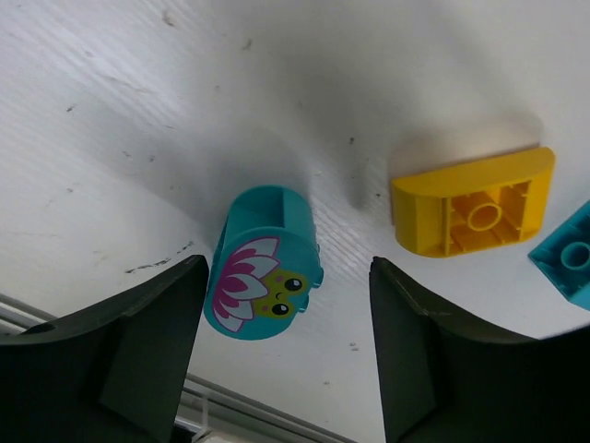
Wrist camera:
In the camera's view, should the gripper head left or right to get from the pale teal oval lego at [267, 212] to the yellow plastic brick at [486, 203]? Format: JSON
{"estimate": "right"}
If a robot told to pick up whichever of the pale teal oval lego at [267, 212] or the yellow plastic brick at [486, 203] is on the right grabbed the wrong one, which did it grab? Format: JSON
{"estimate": "the pale teal oval lego"}
